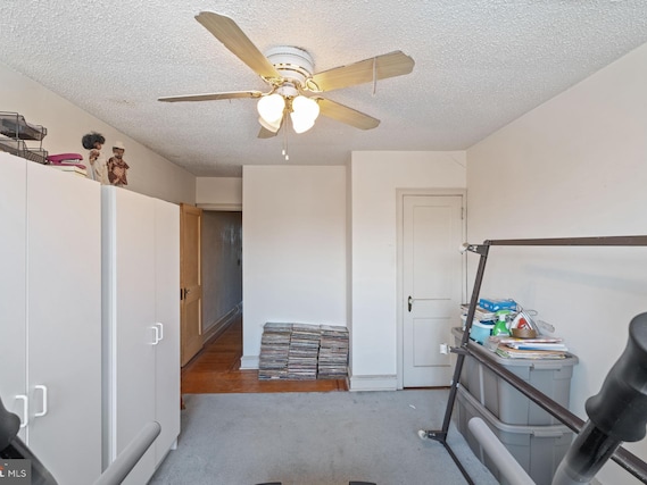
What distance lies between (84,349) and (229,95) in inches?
53.7

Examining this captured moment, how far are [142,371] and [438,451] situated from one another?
2.14 m

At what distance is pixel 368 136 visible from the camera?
2711 millimetres

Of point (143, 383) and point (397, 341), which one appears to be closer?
point (143, 383)

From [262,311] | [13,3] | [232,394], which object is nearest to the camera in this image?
[13,3]

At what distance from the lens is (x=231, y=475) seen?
6.51 feet

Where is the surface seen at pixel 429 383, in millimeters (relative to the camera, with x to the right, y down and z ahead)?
(1115, 1493, 3215)

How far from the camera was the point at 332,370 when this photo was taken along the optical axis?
11.3 feet

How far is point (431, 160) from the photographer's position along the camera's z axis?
3.18 meters

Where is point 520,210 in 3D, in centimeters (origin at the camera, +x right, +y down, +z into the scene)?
(150, -24, 234)

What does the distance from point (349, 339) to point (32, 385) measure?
109 inches

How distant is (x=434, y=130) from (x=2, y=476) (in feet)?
9.39

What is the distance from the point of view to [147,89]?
1806 mm

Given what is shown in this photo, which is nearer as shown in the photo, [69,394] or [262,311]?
[69,394]

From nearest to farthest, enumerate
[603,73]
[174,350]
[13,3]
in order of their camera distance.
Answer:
[13,3] < [603,73] < [174,350]

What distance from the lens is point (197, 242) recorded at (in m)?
4.08

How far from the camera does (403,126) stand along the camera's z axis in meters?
2.47

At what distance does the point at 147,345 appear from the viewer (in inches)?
72.2

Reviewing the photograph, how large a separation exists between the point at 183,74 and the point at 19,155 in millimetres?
856

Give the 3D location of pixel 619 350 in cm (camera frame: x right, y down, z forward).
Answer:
(150, 55, 156)

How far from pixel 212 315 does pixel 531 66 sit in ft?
15.7

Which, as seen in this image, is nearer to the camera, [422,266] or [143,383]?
[143,383]

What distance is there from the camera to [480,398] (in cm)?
212
